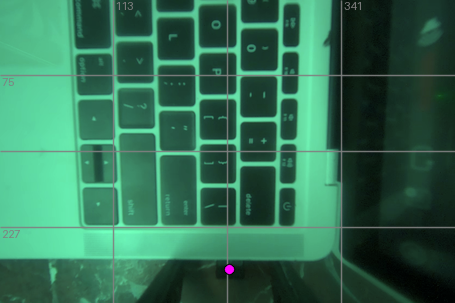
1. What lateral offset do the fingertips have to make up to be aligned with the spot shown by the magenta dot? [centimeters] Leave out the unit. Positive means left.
-0.1
